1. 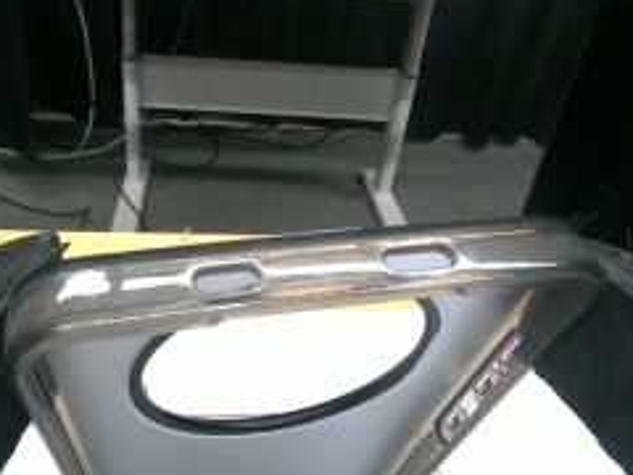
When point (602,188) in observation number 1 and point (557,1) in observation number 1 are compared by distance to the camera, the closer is point (602,188) in observation number 1.
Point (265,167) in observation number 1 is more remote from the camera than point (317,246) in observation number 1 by 1.9 m.
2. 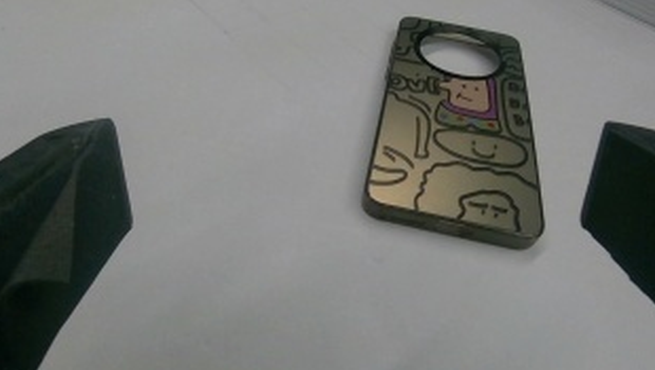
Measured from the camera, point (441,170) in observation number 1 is 2.1 m away.
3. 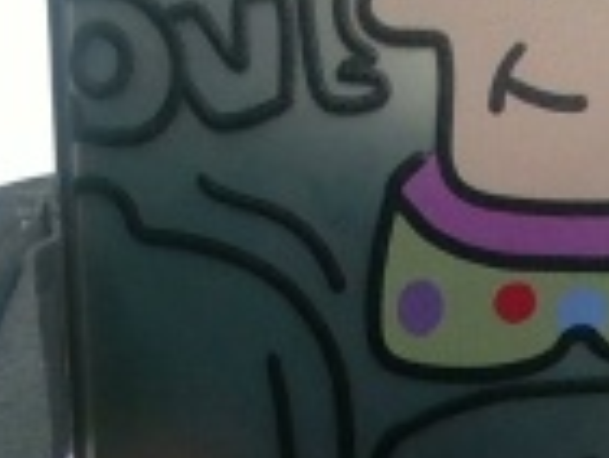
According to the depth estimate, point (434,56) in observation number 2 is 0.3 m from the camera.
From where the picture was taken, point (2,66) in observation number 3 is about 0.3 m away.
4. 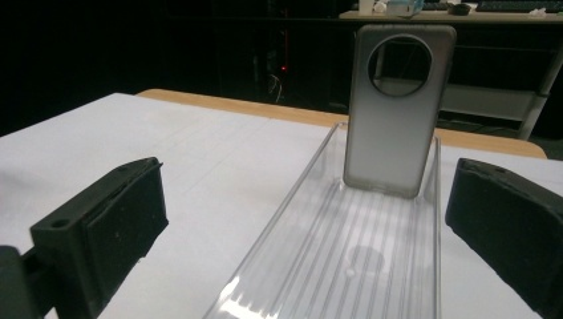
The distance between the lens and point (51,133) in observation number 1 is 1.9 m.
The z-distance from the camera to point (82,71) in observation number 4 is 1.2 m.
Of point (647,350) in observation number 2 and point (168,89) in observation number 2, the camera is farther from point (168,89) in observation number 2.
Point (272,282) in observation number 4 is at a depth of 0.2 m.
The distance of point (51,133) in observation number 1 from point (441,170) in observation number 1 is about 1.4 m.
